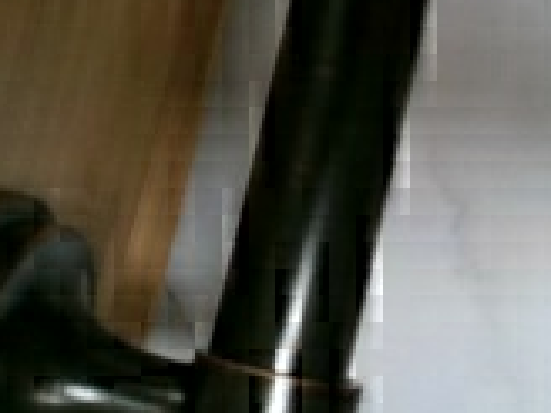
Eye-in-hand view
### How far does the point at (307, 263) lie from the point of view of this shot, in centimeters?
Approx. 12.4 centimeters

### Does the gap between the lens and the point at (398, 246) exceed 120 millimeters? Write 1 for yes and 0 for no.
1

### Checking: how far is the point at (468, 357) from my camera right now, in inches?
Approx. 8.9 inches

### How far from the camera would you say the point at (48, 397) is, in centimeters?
Approx. 13.2 centimeters

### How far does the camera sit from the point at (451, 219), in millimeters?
Approx. 231 millimeters

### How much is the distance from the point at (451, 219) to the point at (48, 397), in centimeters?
Approx. 12.1 centimeters

